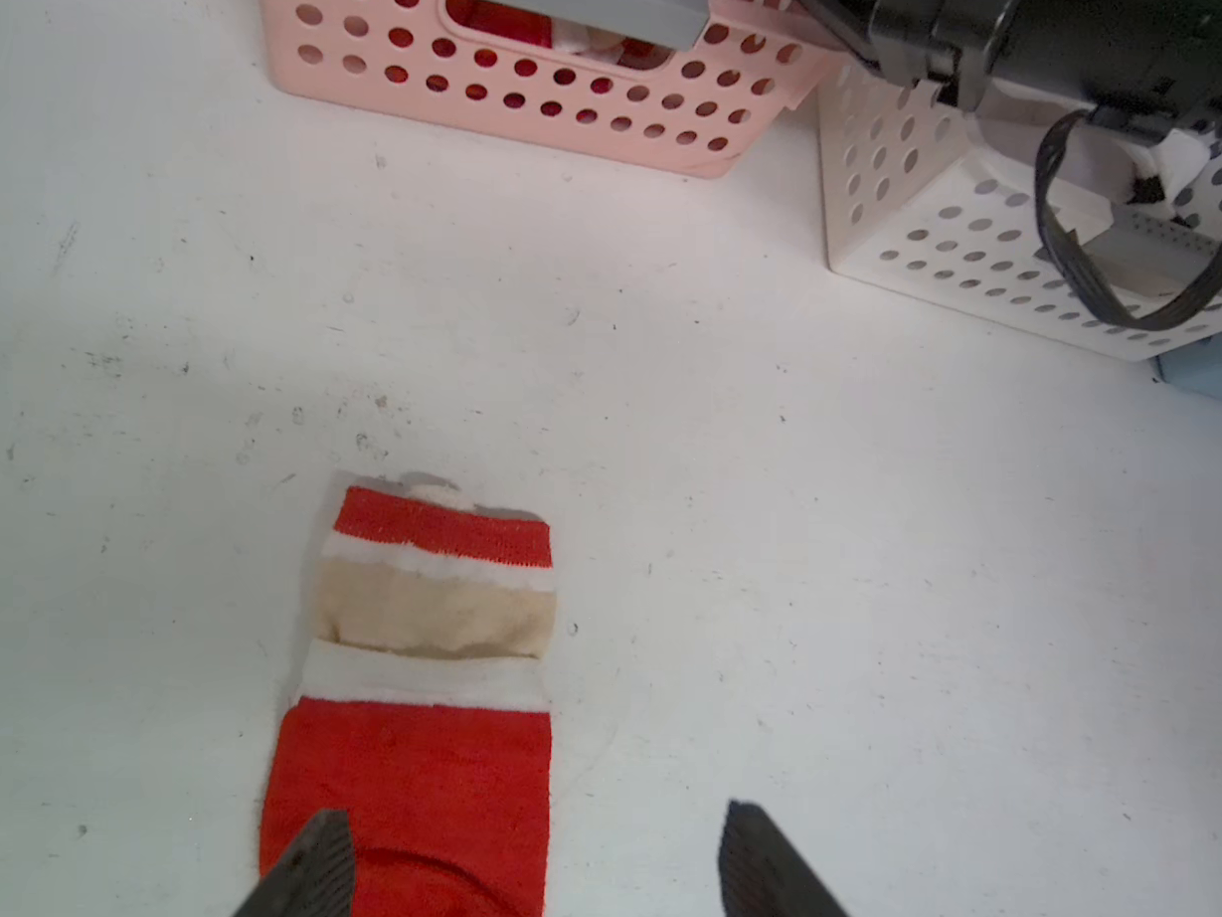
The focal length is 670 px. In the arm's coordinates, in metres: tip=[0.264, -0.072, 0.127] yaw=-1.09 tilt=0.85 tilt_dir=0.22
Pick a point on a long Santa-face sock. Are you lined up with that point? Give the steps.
Long Santa-face sock: at (411, 742)
Going straight down, the gripper lands at: (435, 778)
Offset right in the picture ≈ -0.008 m
Offset up in the picture ≈ 0.009 m
Picture right, in the arm's axes = (cos(yaw), sin(yaw)) = (cos(-1.09), sin(-1.09)) = (0.462, -0.887)
Picture up, in the arm's axes = (-sin(yaw), cos(yaw)) = (0.887, 0.462)
Move = offset right × picture right + offset up × picture up = -0.008 × (0.462, -0.887) + 0.009 × (0.887, 0.462) = (0.004, 0.011) m
Goal = tip + move = (0.264, -0.072) + (0.004, 0.011) = (0.268, -0.061) m
Length of the move = √(0.004² + 0.011²) = 0.012 m
Lined up (within 0.02 m)? 0.012 < 0.02, so yes
